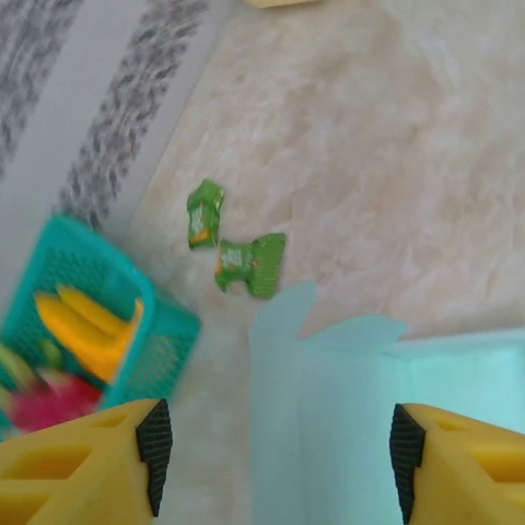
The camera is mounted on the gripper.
- breadth of the green packet at (x=205, y=201): 1.4 inches
- depth reading for the fruit basket: 21.7 inches
- the green packet at (x=205, y=201) length: 3.1 inches
- the green packet at (x=205, y=201) distance from lens: 19.4 inches
